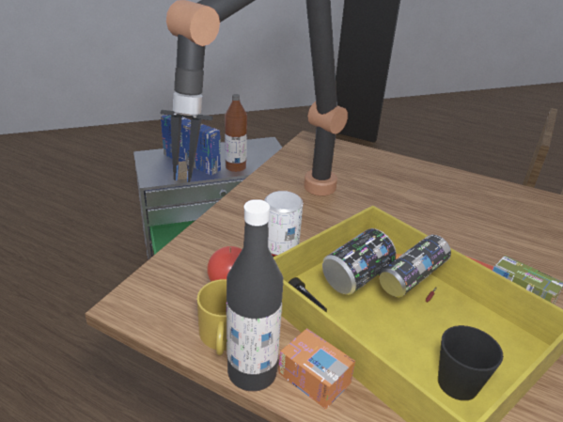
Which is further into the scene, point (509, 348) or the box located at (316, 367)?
Point (509, 348)
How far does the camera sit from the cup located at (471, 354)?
78.3 centimeters
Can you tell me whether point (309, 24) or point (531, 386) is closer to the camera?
Point (531, 386)
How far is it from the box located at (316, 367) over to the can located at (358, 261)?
19.3 centimeters
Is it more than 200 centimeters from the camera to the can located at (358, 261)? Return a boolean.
False
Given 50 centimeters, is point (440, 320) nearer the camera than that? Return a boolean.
False
